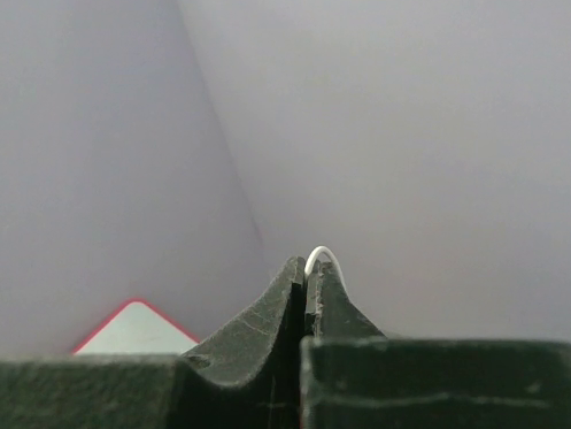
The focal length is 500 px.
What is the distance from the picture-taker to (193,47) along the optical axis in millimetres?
1003

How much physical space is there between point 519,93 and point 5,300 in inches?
31.63

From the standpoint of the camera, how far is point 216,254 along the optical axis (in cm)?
109.2

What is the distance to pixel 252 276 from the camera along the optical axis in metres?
1.176

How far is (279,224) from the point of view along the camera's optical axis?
43.23 inches

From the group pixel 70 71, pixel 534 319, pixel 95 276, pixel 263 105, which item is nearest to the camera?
pixel 534 319

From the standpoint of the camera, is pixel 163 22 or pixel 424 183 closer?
pixel 424 183

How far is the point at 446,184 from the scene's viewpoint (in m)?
0.765

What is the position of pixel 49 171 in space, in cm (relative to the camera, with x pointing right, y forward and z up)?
(-37.2, 82.5, 6.8)

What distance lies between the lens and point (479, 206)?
742mm

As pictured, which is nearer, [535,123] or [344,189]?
[535,123]

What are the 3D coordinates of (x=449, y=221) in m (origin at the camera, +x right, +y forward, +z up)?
(0.269, 0.793, -0.011)

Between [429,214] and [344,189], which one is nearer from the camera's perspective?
[429,214]

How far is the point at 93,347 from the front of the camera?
86.7 centimetres

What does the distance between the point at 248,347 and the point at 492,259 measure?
766 millimetres

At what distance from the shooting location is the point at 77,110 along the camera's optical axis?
0.846m

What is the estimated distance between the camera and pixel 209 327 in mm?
1050

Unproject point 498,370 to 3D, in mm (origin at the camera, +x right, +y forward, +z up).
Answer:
(14, 32, -10)

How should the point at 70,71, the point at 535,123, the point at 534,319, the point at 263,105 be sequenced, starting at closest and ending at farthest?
the point at 535,123
the point at 534,319
the point at 70,71
the point at 263,105

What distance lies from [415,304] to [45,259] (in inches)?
25.36

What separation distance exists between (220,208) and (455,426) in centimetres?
106.9

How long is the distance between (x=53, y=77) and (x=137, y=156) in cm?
18.9

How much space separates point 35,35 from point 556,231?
829 mm
